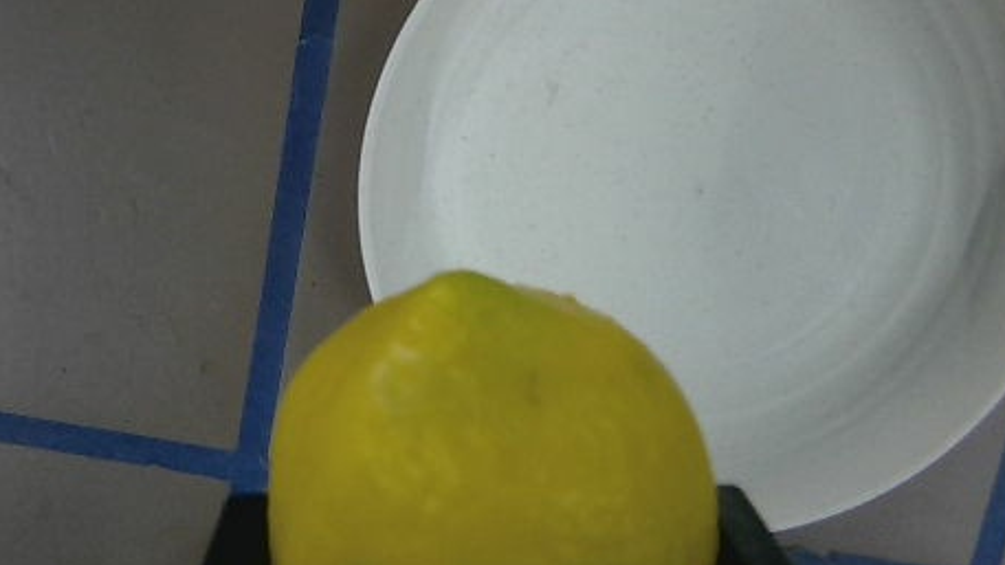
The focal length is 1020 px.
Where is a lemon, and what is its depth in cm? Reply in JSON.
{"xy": [495, 500], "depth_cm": 11.5}
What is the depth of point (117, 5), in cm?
29.4
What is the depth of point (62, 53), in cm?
29.7
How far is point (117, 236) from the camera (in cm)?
30.8
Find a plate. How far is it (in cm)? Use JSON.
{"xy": [740, 89], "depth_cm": 29.5}
